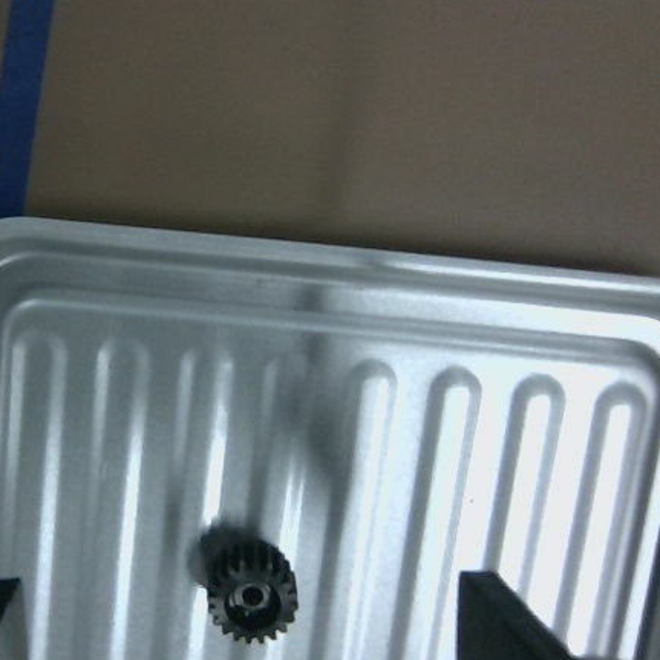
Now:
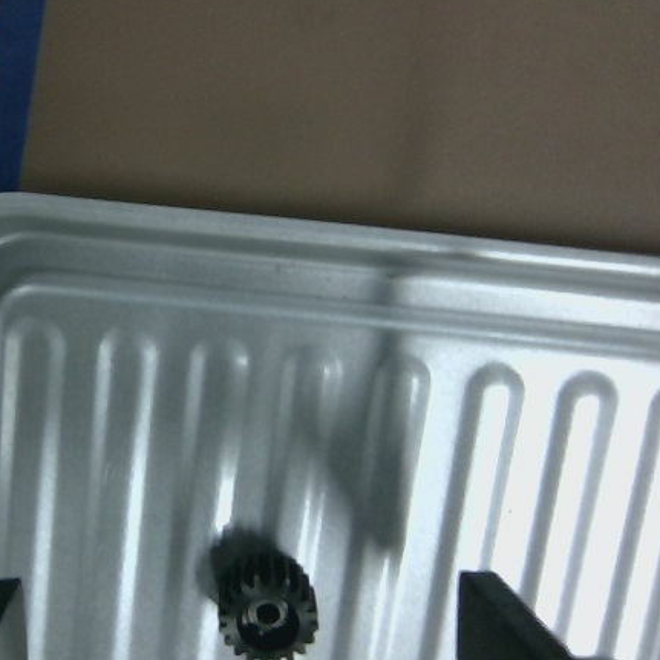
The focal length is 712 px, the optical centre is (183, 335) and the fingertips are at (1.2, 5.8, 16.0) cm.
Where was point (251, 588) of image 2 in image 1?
[237, 573]
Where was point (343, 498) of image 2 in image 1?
[320, 490]
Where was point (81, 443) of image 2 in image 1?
[82, 442]
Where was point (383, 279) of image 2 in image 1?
[354, 292]
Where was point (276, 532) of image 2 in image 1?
[259, 521]
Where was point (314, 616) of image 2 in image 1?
[294, 597]
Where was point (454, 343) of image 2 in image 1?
[418, 349]
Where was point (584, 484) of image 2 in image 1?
[537, 476]
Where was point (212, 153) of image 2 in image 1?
[197, 180]
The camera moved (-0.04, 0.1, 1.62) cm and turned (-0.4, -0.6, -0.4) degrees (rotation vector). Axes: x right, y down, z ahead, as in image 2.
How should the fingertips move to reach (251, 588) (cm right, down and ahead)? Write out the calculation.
Same point in image 1: (237, 573)
Lens distortion: small
Corrected for the turn = (237, 573) rotated by (0.4, 0.6, 0.4) degrees = (243, 568)
Parallax in y = 568 - 588 = -20 px
Pixels from centre = 568 - 335 = 233 px
Depth = (focal length * move down - pixels from centre * move ahead) / parallax = (712 * 0.1 - 233 * 1.62) / (-20) = (71.2 - 377.46) / (-20) = -306.26 / (-20) = 15.3 cm
Right of the camera = (x - centre x) * depth / focal length = (251 - 183) * 15.3 / 712 = 1.5 cm
Down from the camera = (y - centre y) * depth / focal length = (588 - 335) * 15.3 / 712 = 5.4 cm
From the fingertips = (right, down, depth) - fingertips = (1.5, 5.4, 15.3) - (1.2, 5.8, 16.0) = (0.3, -0.4, -0.7) cm
Between the fingers? yes
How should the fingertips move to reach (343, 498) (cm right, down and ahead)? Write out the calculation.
Same point in image 1: (320, 490)
Lens distortion: small
Corrected for the turn = (320, 490) rotated by (0.4, 0.6, 0.4) degrees = (326, 486)
Parallax in x = 326 - 343 = -17 px
Pixels from centre = 326 - 183 = 143 px
Depth = (focal length * move right - pixels from centre * move ahead) / parallax = (712 * (-0.04) - 143 * 1.62) / (-17) = (-28.48 - 231.66) / (-17) = -260.14 / (-17) = 15.3 cm
Right of the camera = (x - centre x) * depth / focal length = (343 - 183) * 15.3 / 712 = 3.4 cm
Down from the camera = (y - centre y) * depth / focal length = (498 - 335) * 15.3 / 712 = 3.5 cm
From the fingertips = (right, down, depth) - fingertips = (3.4, 3.5, 15.3) - (1.2, 5.8, 16.0) = (2.2, -2.3, -0.7) cm
Between the fingers? no
